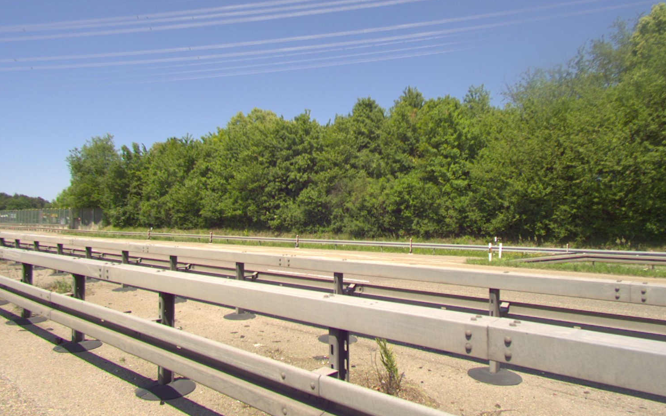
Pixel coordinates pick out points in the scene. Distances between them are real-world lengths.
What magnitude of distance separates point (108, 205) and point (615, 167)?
60.6 meters

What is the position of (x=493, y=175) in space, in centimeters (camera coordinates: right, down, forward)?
(1203, -237, 3363)

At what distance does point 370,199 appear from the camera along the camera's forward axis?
125 ft

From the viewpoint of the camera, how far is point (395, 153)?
39.2 m

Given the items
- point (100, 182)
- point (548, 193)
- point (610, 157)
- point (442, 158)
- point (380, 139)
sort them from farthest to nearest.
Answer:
point (100, 182)
point (380, 139)
point (442, 158)
point (548, 193)
point (610, 157)

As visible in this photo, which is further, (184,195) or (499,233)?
(184,195)

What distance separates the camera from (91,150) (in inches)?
2611

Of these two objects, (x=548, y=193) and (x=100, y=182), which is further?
(x=100, y=182)

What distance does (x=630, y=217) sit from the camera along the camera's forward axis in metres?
30.6

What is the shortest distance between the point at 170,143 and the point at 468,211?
43552 mm

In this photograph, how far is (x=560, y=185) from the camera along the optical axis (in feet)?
97.9

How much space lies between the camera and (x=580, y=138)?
2801 cm

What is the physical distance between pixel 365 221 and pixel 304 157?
9.49 m

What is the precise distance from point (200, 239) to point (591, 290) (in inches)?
1465

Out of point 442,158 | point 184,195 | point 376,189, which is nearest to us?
point 442,158

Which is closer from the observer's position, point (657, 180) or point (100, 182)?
point (657, 180)

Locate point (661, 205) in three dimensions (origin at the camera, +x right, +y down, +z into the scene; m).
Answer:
(19.83, -0.16, 27.13)

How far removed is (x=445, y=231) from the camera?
115 feet

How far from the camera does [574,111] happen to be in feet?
100

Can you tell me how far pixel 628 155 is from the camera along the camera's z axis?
1158 inches

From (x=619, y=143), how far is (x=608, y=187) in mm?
2939

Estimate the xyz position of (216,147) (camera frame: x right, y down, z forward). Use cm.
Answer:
(-1396, -709, 5278)

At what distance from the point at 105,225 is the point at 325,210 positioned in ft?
131
